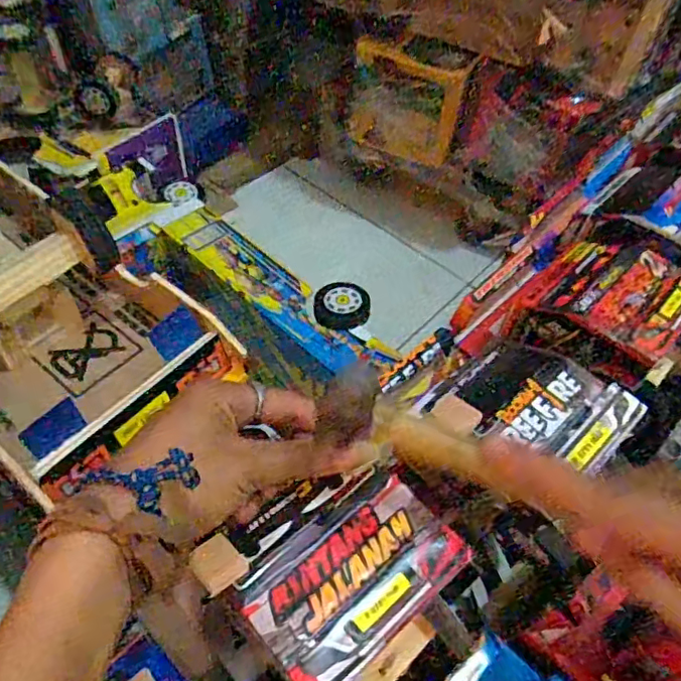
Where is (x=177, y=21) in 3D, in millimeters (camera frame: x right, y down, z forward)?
(-229, -448, 813)

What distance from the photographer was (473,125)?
76.4 cm

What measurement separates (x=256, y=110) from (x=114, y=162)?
268 mm

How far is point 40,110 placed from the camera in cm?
71.5

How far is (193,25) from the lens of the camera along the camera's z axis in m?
0.82

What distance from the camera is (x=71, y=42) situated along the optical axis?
710 millimetres

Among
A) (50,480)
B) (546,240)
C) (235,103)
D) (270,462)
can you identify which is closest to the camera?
(270,462)

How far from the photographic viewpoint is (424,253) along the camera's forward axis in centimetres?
87.5

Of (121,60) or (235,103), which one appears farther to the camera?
(235,103)

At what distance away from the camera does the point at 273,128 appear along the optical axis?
910 mm

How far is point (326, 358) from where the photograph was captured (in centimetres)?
56.5

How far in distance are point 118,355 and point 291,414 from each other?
0.655ft

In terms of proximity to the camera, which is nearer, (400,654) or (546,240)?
(400,654)

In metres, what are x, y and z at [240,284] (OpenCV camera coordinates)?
(-0.106, -0.059, 0.610)

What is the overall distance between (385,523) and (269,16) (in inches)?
30.98

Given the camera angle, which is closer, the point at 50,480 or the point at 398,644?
the point at 398,644

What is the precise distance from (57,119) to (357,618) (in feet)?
2.36

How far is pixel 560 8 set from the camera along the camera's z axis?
62.0 cm

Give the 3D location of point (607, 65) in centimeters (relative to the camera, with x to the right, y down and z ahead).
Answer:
(29.8, -30.6, 64.6)

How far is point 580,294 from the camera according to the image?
40.0cm

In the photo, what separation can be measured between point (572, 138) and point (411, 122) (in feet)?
0.67

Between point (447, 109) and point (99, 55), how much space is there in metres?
0.45

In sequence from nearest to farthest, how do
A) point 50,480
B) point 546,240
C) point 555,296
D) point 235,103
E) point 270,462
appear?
1. point 270,462
2. point 50,480
3. point 555,296
4. point 546,240
5. point 235,103
